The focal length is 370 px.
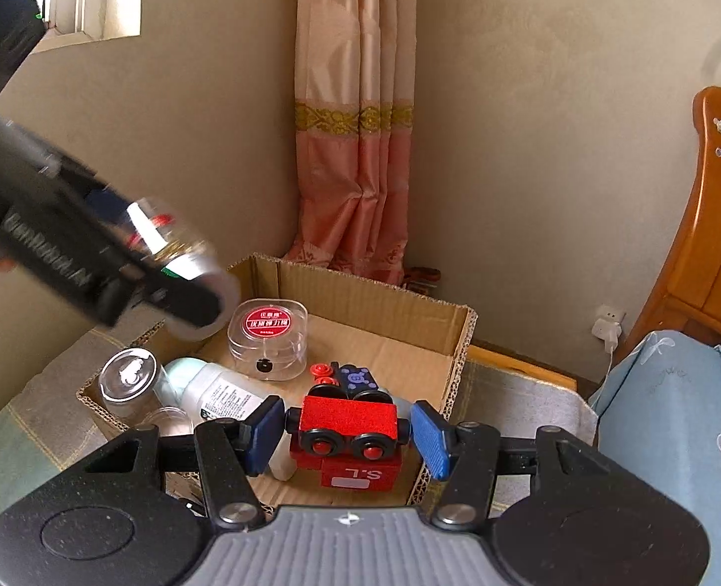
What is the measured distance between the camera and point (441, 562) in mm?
43

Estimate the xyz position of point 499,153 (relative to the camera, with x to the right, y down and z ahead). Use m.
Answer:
(0.357, -0.363, 0.859)

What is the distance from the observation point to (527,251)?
949 millimetres

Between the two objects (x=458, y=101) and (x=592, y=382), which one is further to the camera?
(x=592, y=382)

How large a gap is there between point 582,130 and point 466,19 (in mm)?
396

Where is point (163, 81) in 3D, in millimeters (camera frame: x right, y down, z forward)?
(-282, -316, 420)

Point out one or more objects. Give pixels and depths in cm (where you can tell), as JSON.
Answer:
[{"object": "glass jar", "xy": [128, 381]}, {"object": "cardboard box", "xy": [361, 327], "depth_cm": 40.0}, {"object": "pink curtain", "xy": [356, 128], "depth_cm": 64.8}, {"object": "white bottle", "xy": [222, 396], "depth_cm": 22.8}, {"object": "grey checked cloth", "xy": [510, 402], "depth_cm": 34.0}, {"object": "clear round case", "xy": [267, 340]}]

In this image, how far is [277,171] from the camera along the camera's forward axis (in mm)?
756

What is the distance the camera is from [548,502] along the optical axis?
52 millimetres

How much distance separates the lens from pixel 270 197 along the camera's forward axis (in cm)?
76.9

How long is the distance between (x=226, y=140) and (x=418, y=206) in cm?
59.4

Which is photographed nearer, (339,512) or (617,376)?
(339,512)

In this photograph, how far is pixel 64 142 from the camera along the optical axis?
1.043ft

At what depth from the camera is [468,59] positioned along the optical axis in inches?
30.30

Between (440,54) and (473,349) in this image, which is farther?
(440,54)

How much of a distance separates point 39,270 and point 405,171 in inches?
30.75

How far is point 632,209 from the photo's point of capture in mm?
750

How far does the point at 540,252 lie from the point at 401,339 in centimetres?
72.6
